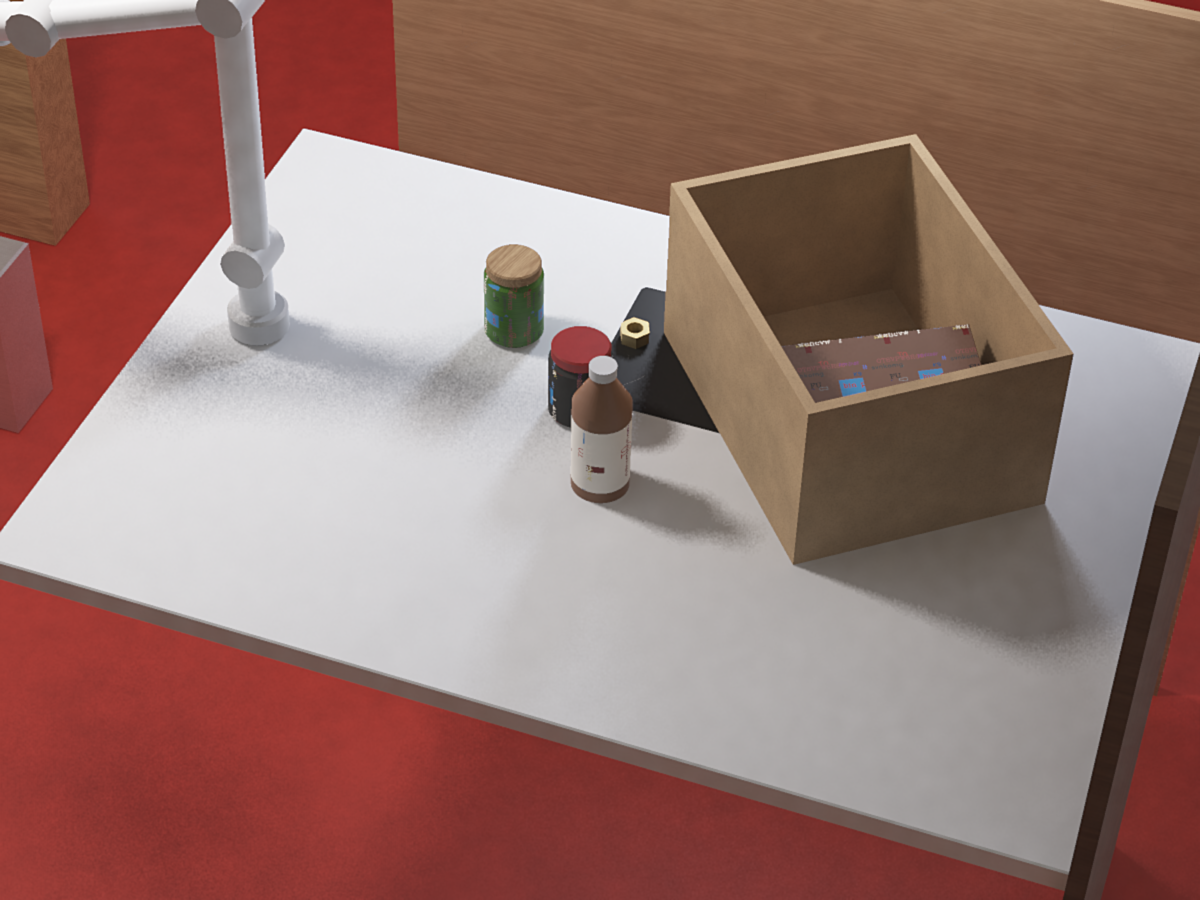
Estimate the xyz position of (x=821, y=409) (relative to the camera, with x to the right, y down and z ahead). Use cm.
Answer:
(22.5, -4.1, 265.9)

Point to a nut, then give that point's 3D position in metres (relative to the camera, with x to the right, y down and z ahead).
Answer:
(634, 333), at (0.040, -0.136, 3.048)

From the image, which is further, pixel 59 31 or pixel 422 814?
pixel 422 814

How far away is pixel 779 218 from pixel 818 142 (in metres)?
0.510

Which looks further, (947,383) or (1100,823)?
(947,383)

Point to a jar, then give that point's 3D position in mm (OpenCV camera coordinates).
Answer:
(513, 296), at (-99, -175, 2990)

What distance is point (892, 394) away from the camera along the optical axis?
267.7 cm

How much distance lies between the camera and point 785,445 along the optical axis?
274.2 centimetres

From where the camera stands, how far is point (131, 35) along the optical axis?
16.857ft

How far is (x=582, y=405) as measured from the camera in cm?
278.9

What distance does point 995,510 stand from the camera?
2.859m

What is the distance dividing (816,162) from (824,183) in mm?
35

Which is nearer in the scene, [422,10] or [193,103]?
[422,10]

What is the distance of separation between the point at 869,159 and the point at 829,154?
0.162 feet

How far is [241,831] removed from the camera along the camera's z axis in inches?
146.44

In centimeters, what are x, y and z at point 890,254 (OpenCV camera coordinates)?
(34.4, -23.1, 309.8)

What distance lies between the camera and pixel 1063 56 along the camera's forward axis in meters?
3.262

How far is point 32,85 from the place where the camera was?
442.6 cm

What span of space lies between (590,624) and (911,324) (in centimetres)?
61.5
